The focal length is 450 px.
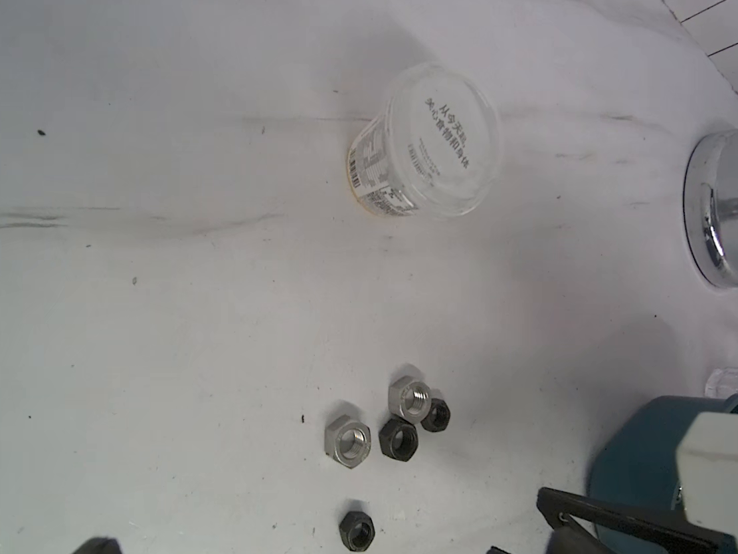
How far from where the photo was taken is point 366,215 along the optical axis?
272mm

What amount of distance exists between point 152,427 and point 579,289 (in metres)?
0.33

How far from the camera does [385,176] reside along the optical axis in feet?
0.74

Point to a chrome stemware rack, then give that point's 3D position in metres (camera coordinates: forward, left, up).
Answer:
(727, 209), at (0.470, -0.336, 0.058)

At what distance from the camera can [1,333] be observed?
169mm

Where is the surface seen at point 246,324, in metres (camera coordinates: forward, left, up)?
(0.227, 0.064, -0.024)

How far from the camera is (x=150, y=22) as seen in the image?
209 millimetres

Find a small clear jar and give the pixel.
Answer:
(427,157)

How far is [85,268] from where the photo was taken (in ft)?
0.62

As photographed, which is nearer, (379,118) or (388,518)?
(379,118)

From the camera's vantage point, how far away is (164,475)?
0.659 feet

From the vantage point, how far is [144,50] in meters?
0.21

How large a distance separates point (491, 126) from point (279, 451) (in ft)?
0.64

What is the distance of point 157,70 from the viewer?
210mm

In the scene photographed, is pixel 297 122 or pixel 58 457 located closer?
pixel 58 457

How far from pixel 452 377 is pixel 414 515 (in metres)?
0.08

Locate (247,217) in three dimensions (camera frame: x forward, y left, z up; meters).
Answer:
(0.230, 0.064, 0.029)

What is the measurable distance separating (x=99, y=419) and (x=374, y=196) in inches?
6.72

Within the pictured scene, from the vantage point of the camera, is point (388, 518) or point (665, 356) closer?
point (388, 518)
